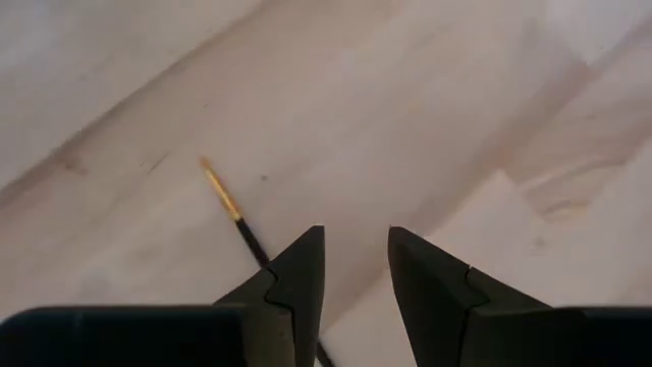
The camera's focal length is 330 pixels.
Measured point to point, the dark-handled brush at pixel 233,212 and point 263,205 are 0.013 metres apart.
The camera's distance to the dark-handled brush at pixel 233,212 comes out to 0.148 metres.
In the real scene, point 395,202 and point 467,219 are separated by 0.038 metres, point to point.
